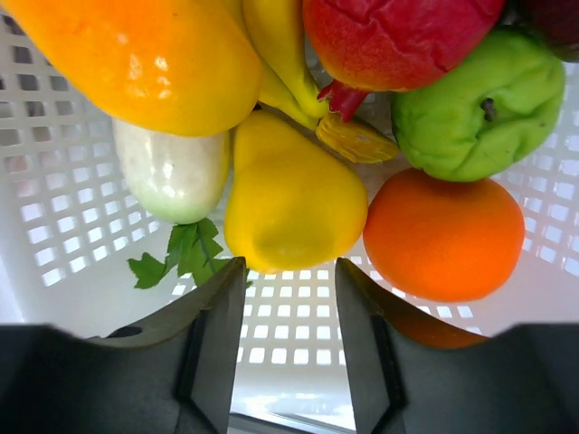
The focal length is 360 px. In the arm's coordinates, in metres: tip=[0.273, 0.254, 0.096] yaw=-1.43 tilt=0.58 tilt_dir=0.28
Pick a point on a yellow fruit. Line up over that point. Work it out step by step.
Yellow fruit: pixel (298, 205)
Where the gripper would land: (292, 254)
Offset right in the picture: about 0.003 m
Offset up in the picture: about 0.021 m
Picture right, in the arm's axes = (cos(yaw), sin(yaw)) = (cos(-1.43), sin(-1.43)) = (0.140, -0.990)
Picture up, in the arm's axes = (-sin(yaw), cos(yaw)) = (0.990, 0.140)
Move = offset right * picture right + offset up * picture up = 0.003 * (0.140, -0.990) + 0.021 * (0.990, 0.140) = (0.021, 0.000) m
New position = tip + move = (0.273, 0.254) + (0.021, 0.000) = (0.294, 0.254) m
Length of the move = sqrt(0.021^2 + 0.000^2) = 0.021 m
Lined up to begin with (within 0.02 m)? 0.021 >= 0.02, so no
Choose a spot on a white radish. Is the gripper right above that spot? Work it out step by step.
White radish: pixel (175, 174)
Where the gripper would land: (292, 254)
Offset right in the picture: about -0.058 m
Offset up in the picture: about 0.034 m
Picture right, in the arm's axes = (cos(yaw), sin(yaw)) = (cos(-1.43), sin(-1.43)) = (0.140, -0.990)
Picture up, in the arm's axes = (-sin(yaw), cos(yaw)) = (0.990, 0.140)
Move = offset right * picture right + offset up * picture up = -0.058 * (0.140, -0.990) + 0.034 * (0.990, 0.140) = (0.026, 0.062) m
New position = tip + move = (0.273, 0.254) + (0.026, 0.062) = (0.299, 0.316) m
Length of the move = sqrt(0.026^2 + 0.062^2) = 0.067 m
Lined up (within 0.02 m)? 0.067 >= 0.02, so no
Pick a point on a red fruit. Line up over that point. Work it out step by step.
Red fruit: pixel (396, 45)
Where the gripper would land: (292, 254)
Offset right in the picture: about 0.036 m
Offset up in the picture: about 0.081 m
Picture right, in the arm's axes = (cos(yaw), sin(yaw)) = (cos(-1.43), sin(-1.43)) = (0.140, -0.990)
Picture up, in the arm's axes = (-sin(yaw), cos(yaw)) = (0.990, 0.140)
Move = offset right * picture right + offset up * picture up = 0.036 * (0.140, -0.990) + 0.081 * (0.990, 0.140) = (0.085, -0.024) m
New position = tip + move = (0.273, 0.254) + (0.085, -0.024) = (0.358, 0.230) m
Length of the move = sqrt(0.085^2 + (-0.024)^2) = 0.088 m
Lined up to begin with (within 0.02 m)? 0.088 >= 0.02, so no
